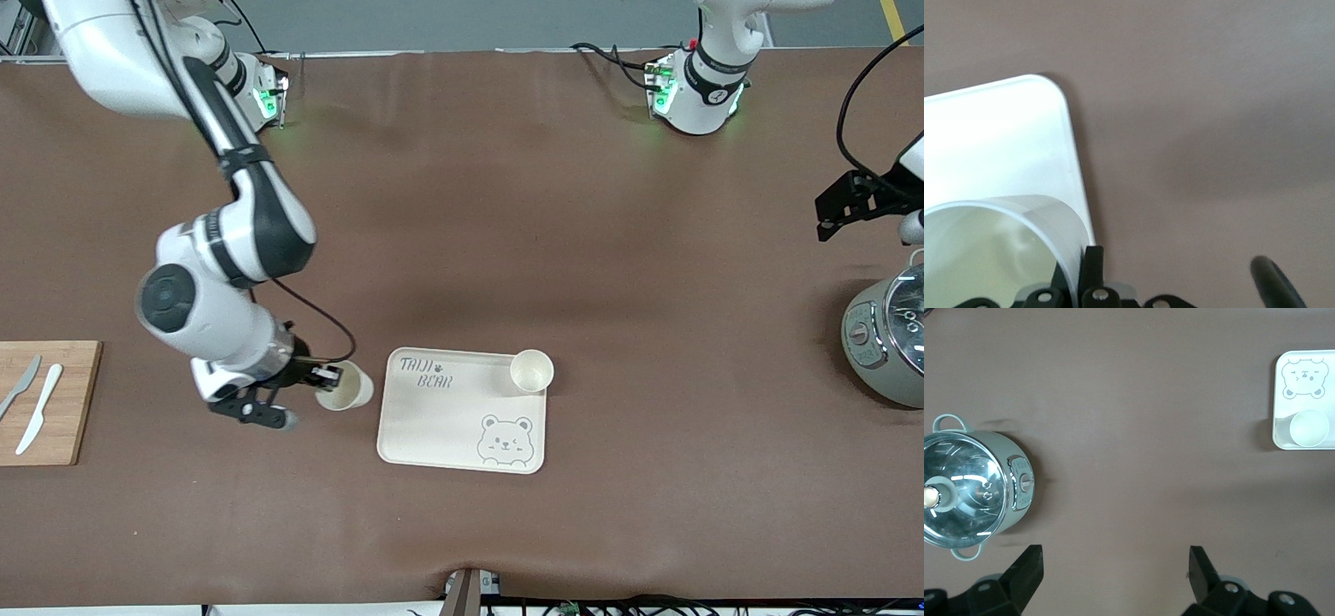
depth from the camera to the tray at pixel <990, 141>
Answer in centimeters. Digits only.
34

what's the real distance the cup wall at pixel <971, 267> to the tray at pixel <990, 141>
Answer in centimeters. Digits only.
18

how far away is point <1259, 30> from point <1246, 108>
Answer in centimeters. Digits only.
6

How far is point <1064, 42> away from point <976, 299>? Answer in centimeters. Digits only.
25

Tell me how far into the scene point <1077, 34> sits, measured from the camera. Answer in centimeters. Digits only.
32

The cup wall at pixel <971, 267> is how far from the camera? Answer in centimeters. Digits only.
18

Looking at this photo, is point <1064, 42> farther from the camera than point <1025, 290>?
yes

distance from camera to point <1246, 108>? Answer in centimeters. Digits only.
31

